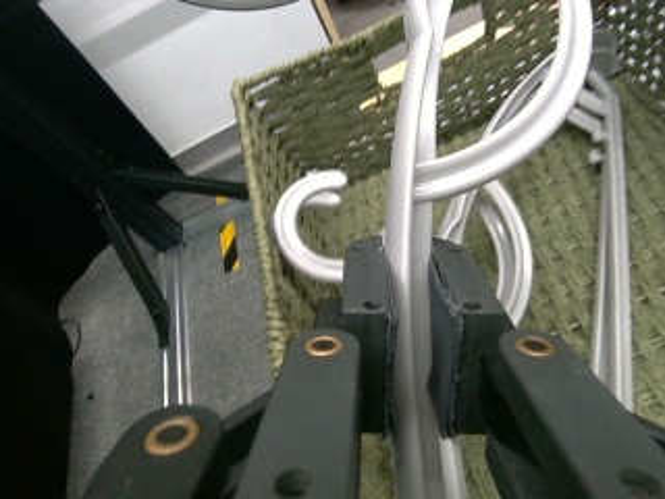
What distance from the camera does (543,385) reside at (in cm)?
6.1

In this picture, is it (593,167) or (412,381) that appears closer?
(412,381)

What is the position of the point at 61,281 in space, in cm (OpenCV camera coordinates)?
(-73.6, 8.8, 126.6)

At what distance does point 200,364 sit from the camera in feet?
3.697

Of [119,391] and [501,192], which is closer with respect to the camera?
[501,192]

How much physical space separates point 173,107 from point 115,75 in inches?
6.63

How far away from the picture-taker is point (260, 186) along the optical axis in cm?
23.7

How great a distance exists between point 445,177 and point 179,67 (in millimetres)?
1383

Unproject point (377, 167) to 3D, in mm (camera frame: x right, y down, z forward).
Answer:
(36, -65, 358)

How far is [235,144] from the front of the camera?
1516mm

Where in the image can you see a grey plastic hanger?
[408,223]

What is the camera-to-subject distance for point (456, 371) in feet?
0.260

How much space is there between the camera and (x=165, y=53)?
1.266m

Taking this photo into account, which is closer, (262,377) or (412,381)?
(412,381)

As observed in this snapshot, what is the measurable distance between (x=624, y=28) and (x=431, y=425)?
326 millimetres

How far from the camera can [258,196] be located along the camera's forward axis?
22.4 cm

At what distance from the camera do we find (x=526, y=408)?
0.198 feet
